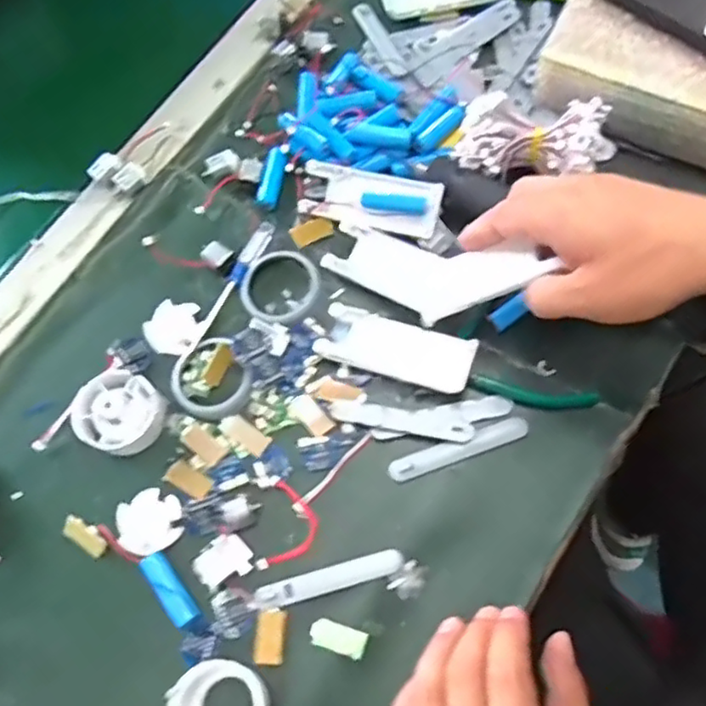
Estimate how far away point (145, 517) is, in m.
0.428
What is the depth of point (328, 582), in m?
0.416
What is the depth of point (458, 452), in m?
0.440
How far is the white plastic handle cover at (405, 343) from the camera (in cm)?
45.2
